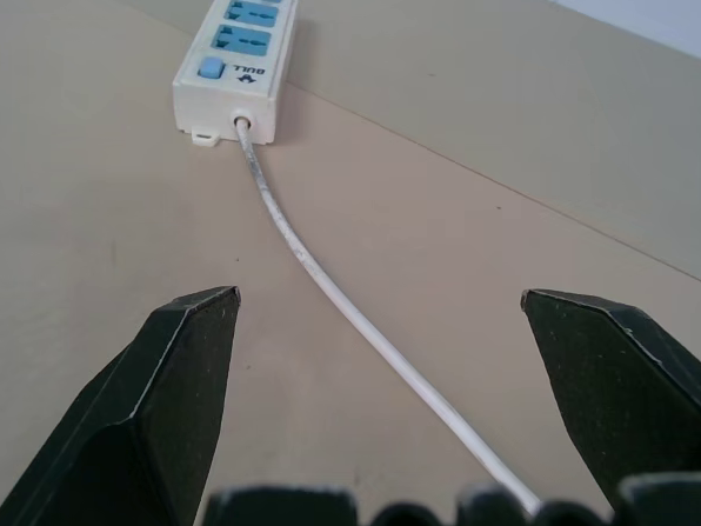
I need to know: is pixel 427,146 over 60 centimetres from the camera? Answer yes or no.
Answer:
no
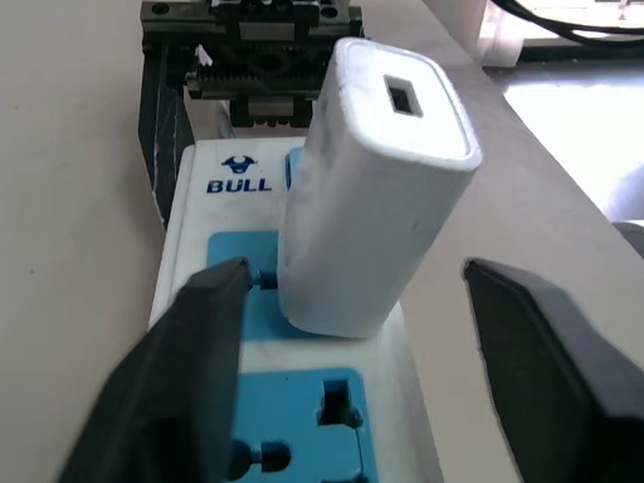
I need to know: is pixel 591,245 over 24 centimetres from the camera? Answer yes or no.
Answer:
no
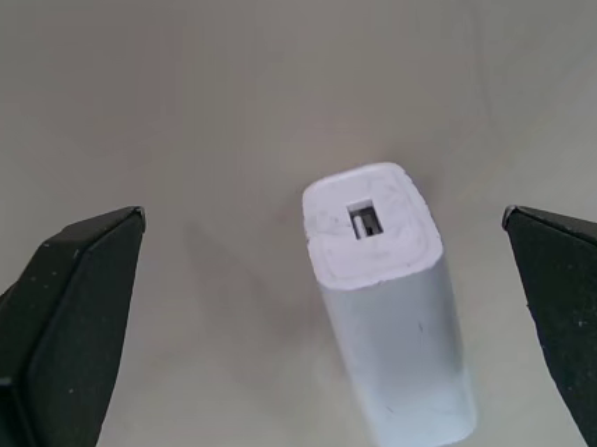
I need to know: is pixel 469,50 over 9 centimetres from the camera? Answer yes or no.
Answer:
yes
